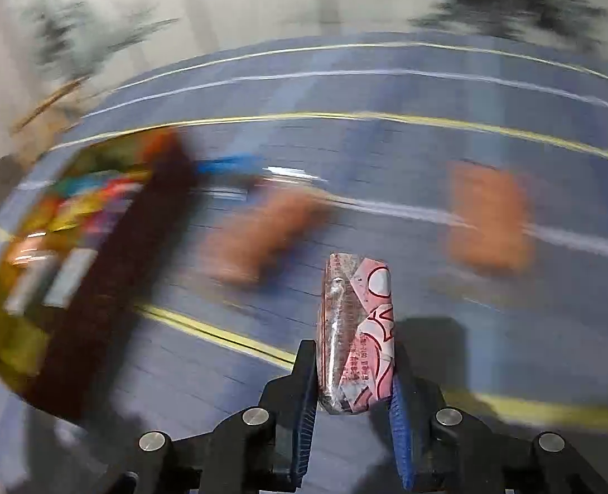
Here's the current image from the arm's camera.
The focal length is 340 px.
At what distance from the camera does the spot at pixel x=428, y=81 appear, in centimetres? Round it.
about 32 cm
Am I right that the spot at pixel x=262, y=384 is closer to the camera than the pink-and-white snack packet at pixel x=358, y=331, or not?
no
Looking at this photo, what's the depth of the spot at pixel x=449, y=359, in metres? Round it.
about 0.14 m
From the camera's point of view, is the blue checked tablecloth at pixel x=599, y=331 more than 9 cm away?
yes
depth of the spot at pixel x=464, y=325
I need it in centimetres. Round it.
about 15 cm
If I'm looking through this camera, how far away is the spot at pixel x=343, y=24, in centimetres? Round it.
about 93 cm
